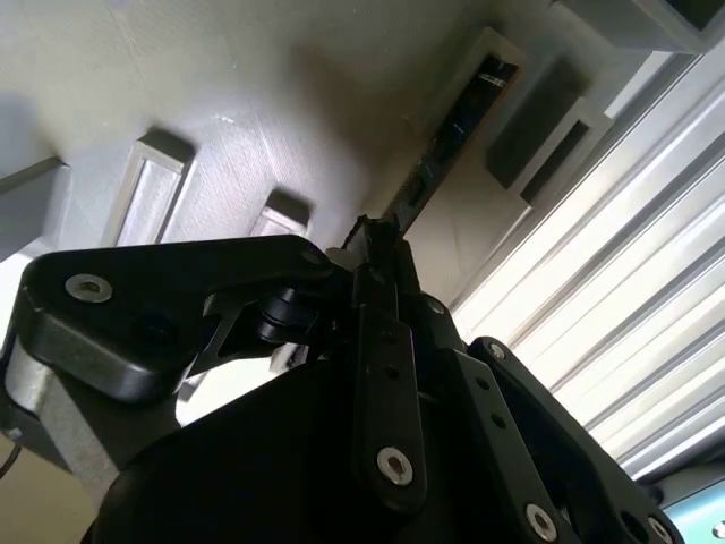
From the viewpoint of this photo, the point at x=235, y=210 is 17 cm away.
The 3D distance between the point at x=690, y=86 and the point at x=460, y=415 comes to 16 cm.
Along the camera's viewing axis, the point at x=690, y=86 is 16 cm out.
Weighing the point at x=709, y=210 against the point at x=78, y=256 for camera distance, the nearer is the point at x=78, y=256.
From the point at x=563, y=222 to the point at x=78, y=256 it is 17 cm.
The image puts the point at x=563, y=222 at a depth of 19 cm.
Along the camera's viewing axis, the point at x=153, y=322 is 7 cm out.
